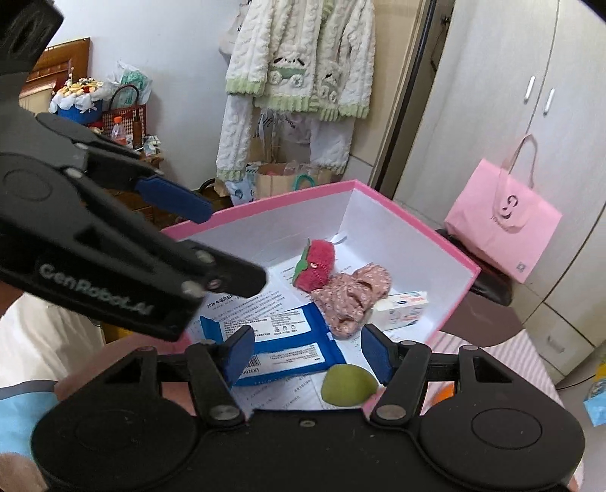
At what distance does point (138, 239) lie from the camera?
80 mm

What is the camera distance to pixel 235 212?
0.263 m

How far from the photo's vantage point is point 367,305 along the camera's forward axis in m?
0.298

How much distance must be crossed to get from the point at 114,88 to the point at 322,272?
1185 mm

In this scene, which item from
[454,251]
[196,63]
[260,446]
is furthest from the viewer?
[196,63]

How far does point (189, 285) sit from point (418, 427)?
0.254ft

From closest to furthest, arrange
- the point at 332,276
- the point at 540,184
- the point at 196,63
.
the point at 332,276
the point at 540,184
the point at 196,63

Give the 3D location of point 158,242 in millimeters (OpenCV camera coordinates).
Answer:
(-49, -8, 85)

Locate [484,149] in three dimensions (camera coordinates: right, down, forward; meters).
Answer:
(0.570, -0.380, 0.717)

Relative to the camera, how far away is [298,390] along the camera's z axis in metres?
0.252

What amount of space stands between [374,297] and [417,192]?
793mm

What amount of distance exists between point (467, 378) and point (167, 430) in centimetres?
7.8

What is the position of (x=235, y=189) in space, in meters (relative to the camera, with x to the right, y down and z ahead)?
(-0.338, -0.372, 1.274)

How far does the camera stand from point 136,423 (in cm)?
4.6

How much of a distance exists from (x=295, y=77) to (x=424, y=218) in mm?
680

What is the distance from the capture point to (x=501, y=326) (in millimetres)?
402

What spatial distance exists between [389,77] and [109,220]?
1.183 m

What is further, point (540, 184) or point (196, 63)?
point (196, 63)

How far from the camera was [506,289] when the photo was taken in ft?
2.300

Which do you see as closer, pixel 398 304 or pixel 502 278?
pixel 398 304

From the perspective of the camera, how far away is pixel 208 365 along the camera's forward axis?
0.079 metres

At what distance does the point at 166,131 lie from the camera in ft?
3.897

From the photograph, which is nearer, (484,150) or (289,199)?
(289,199)
